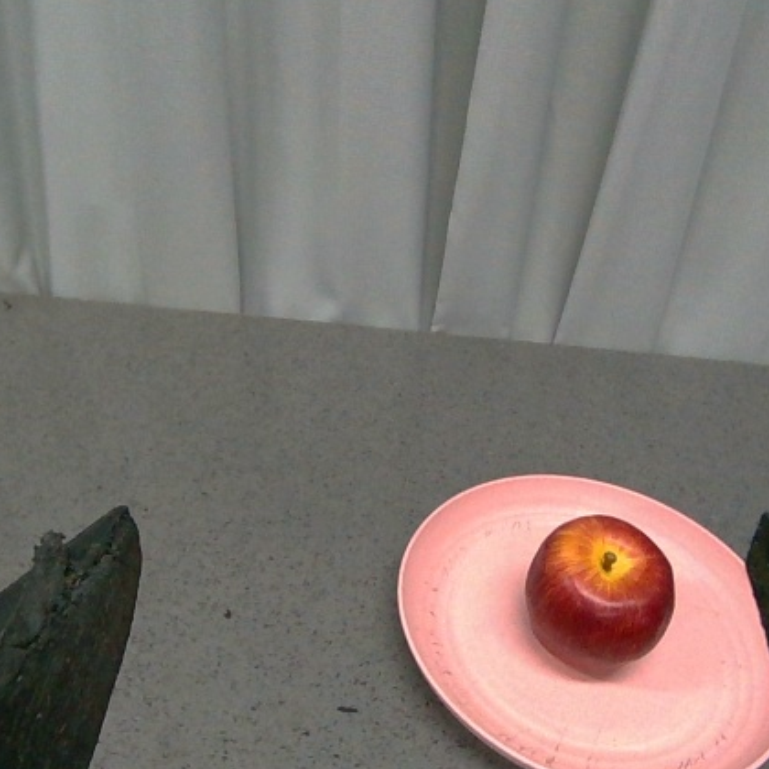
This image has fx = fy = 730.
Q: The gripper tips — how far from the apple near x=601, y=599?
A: 30.8 cm
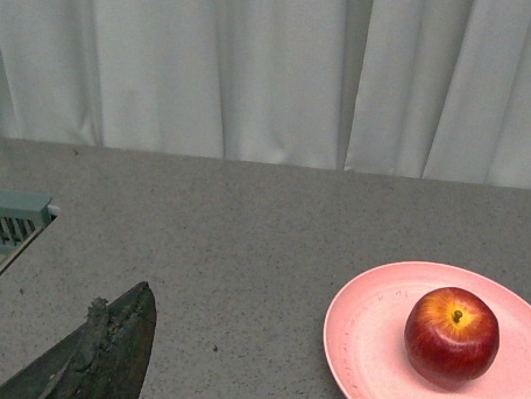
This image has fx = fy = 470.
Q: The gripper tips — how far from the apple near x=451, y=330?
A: 31.2 cm
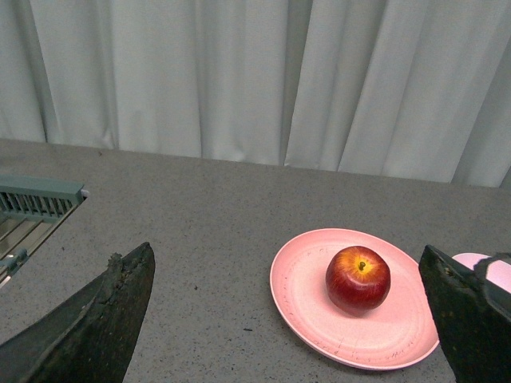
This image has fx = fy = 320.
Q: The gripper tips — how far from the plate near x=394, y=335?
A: 36.7 cm
